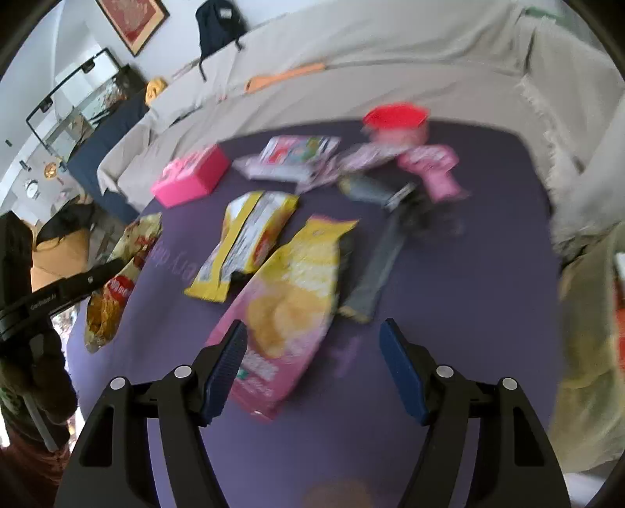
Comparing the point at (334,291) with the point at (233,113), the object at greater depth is the point at (233,113).
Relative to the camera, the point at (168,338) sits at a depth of 17.8 centimeters.
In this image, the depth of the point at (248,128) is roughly 50.1 centimeters.
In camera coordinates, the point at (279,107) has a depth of 50.5 centimeters.
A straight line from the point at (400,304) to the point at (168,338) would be 18.9 centimeters long.
